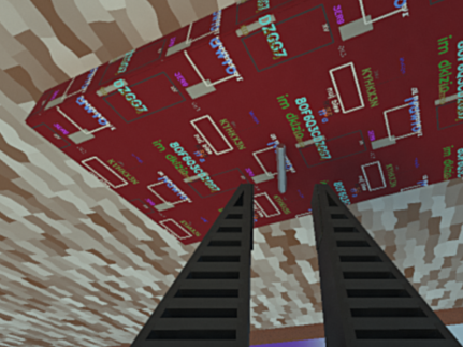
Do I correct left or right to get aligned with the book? right
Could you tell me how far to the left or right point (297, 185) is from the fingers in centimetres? right: 1.6
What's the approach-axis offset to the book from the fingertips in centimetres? 6.4
